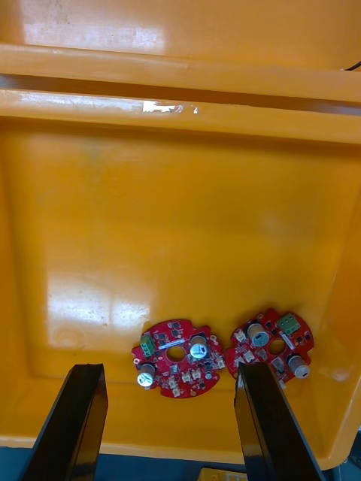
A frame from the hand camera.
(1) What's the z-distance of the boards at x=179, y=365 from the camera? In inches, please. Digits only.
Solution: 11.9
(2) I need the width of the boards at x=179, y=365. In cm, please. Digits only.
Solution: 9.1
